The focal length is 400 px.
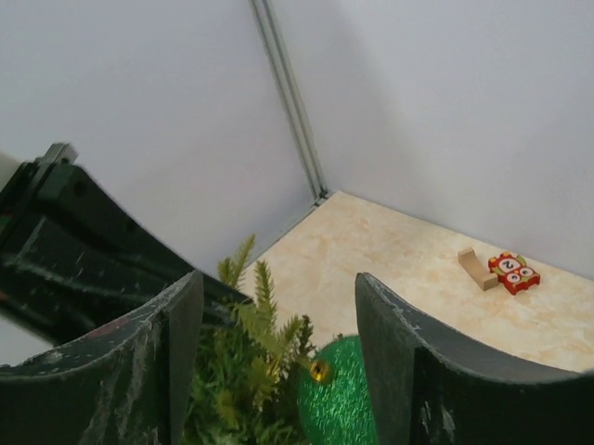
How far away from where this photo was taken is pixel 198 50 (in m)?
0.712

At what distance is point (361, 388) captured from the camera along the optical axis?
0.705 ft

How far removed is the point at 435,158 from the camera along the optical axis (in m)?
0.704

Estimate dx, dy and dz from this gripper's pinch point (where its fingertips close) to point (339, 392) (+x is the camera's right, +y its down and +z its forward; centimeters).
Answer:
(3.0, 7.1, 6.9)

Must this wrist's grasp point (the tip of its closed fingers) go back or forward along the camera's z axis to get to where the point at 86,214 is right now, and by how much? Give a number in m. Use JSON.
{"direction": "forward", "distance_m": 0.029}

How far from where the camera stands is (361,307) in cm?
13.5

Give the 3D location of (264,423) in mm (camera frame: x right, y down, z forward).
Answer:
(-20, 124, 246)

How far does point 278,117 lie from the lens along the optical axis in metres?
0.877

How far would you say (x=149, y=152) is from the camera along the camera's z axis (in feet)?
2.338

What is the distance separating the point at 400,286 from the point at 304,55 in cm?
47.5

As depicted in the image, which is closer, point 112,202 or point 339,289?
point 112,202

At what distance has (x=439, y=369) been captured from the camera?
69 mm

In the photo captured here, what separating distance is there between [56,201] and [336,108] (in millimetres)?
707

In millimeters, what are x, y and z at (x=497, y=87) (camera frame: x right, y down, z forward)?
(274, -185, 551)

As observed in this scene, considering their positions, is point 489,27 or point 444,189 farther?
point 444,189

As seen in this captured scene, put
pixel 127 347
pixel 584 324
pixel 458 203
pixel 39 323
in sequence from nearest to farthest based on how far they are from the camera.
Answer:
pixel 127 347 < pixel 39 323 < pixel 584 324 < pixel 458 203

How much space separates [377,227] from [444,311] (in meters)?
0.243

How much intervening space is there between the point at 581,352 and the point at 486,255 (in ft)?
0.686

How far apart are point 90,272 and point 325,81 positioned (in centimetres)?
69.8

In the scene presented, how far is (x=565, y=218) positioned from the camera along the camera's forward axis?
1.942ft

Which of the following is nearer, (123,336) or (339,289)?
(123,336)

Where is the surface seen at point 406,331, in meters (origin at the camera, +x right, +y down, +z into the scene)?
(0.025, 0.025, 0.091)

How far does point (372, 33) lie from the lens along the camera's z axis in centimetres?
64.3

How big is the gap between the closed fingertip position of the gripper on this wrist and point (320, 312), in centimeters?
57.9

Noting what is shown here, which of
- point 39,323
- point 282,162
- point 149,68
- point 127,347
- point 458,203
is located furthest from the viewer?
point 282,162

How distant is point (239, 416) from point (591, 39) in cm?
52.2

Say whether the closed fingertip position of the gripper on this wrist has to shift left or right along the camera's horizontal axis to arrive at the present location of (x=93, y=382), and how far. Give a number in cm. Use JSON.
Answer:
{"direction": "left", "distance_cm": 2.5}
